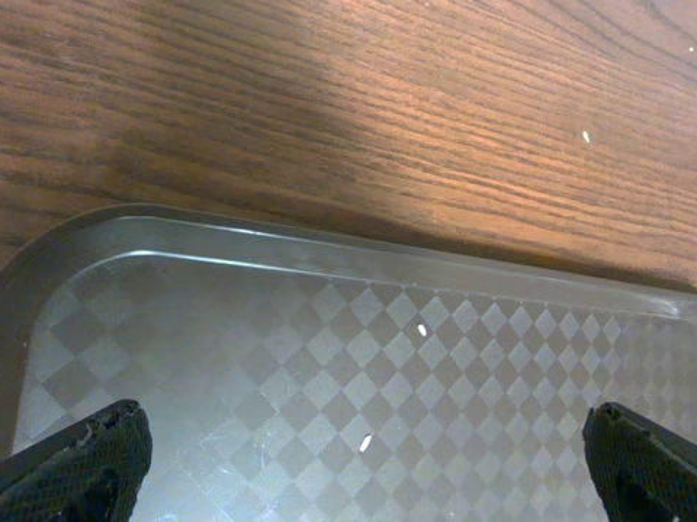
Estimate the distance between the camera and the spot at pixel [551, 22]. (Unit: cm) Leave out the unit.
27.5
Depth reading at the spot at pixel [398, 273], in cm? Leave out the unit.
21.2
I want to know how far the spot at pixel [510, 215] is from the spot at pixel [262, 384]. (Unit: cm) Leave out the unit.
15.4
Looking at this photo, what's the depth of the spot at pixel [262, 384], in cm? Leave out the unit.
18.6
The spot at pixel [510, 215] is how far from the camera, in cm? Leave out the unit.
24.8
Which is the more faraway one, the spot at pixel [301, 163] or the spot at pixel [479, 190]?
spot at pixel [479, 190]
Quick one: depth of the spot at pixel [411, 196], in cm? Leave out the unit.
22.4
